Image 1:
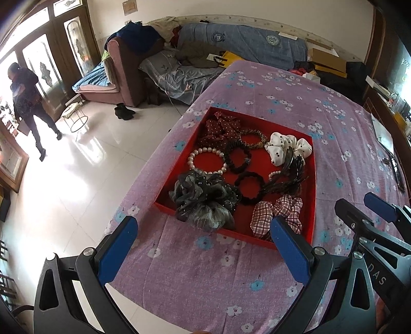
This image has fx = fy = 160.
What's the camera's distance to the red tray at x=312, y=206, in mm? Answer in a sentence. It's roughly 206 millimeters from the lens.
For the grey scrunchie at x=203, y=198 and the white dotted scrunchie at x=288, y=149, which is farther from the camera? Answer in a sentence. The white dotted scrunchie is the more distant one.
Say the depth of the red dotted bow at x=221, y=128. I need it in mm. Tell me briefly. Somewhere near 294 millimeters.
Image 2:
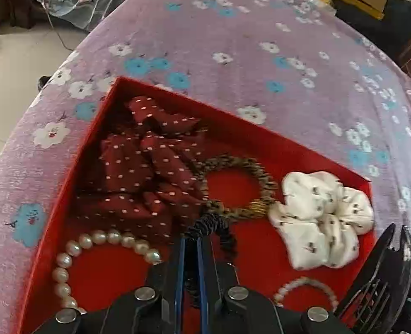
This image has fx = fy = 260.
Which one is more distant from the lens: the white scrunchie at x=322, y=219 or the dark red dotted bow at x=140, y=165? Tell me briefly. the white scrunchie
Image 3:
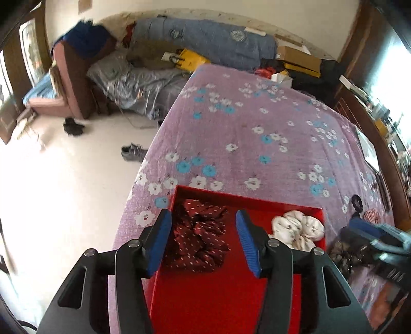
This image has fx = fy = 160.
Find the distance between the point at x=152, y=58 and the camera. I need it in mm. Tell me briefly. 1120 millimeters, roughly.
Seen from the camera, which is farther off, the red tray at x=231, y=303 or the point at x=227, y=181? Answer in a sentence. My answer is the point at x=227, y=181.
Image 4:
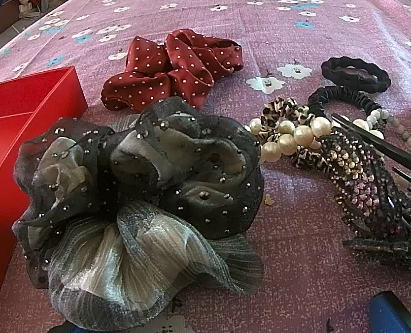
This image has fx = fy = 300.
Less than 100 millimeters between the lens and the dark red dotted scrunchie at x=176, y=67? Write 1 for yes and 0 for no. 0
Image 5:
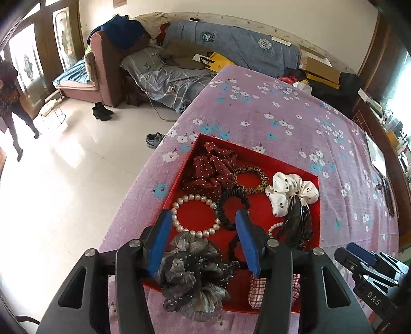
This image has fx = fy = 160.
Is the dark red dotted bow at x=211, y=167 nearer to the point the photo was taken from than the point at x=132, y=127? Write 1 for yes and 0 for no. 1
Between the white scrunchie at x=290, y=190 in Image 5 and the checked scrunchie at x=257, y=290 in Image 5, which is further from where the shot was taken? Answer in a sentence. I'd go with the white scrunchie.
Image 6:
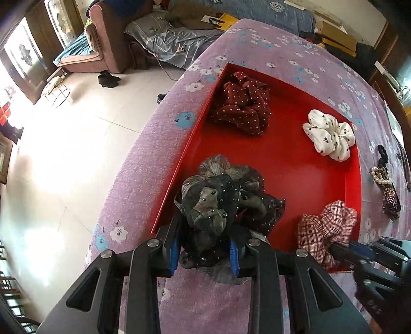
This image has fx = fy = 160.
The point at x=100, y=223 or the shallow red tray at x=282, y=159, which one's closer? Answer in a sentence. The point at x=100, y=223 is nearer the lens.
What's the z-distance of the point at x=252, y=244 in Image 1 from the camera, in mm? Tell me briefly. 208 millimeters.
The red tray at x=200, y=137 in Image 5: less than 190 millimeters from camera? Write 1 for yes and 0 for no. 0
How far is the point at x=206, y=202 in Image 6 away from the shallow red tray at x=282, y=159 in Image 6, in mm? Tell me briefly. 128 millimeters or so.
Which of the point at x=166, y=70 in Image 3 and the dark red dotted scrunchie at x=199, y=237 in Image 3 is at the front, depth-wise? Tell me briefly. the dark red dotted scrunchie at x=199, y=237 in Image 3
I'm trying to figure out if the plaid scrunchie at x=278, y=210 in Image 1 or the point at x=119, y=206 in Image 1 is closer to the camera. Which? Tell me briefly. Looks like the plaid scrunchie at x=278, y=210 in Image 1.
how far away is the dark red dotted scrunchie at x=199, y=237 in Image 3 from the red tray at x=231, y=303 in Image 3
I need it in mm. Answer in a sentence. The distance is about 104 millimeters.
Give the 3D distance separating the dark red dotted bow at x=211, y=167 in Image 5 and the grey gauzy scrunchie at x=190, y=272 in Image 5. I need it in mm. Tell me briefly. 144 millimeters or so.
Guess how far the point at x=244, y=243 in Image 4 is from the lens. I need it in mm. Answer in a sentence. It's 107 millimeters away.
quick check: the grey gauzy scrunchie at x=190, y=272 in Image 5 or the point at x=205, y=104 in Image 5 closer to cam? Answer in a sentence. The closer one is the grey gauzy scrunchie at x=190, y=272 in Image 5.
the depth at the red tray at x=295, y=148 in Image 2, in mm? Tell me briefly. About 191 millimeters.
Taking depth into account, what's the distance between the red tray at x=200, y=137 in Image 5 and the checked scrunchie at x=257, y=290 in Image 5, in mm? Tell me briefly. About 241 millimeters apart.
